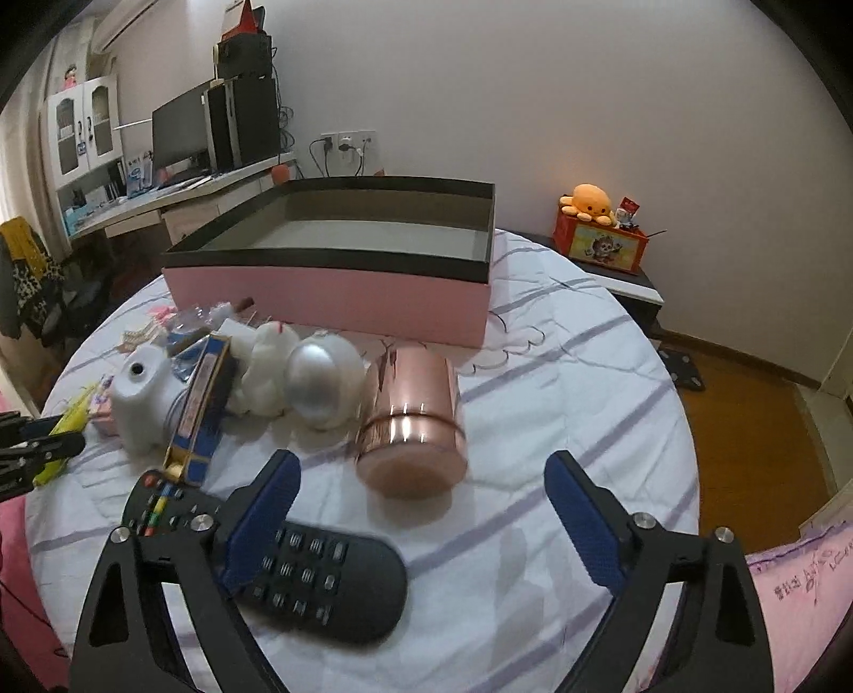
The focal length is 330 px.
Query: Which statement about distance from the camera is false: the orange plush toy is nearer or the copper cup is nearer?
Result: the orange plush toy is nearer
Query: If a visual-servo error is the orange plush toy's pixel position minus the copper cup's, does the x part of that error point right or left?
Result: right
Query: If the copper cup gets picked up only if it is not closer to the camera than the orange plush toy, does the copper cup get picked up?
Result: no
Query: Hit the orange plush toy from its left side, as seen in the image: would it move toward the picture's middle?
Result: no
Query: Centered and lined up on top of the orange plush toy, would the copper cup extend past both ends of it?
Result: no
